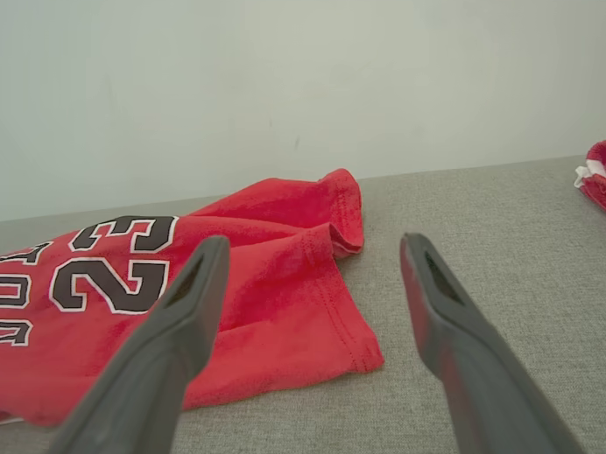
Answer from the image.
Which is at less depth: the point at <164, 52> or the point at <438, 286>?
Answer: The point at <438, 286>
Which is at less depth: the point at <604, 315> or the point at <419, 117>?
Answer: The point at <604, 315>
Which is at less depth: the point at <435, 267> or the point at <487, 440>?
Answer: The point at <487, 440>
Estimate, in the real 3D scene, the distance from the point at <438, 286> to the point at <487, 440>. (in cm) A rough figure will do.
Answer: 4 cm
If I'm looking through this camera, how far away is the point at <90, 429>, in cm? A rough figure will do.
Answer: 6 cm
How far from the point at <90, 429> is the point at <604, 315>, in cm? A rough figure will do.
Answer: 27 cm
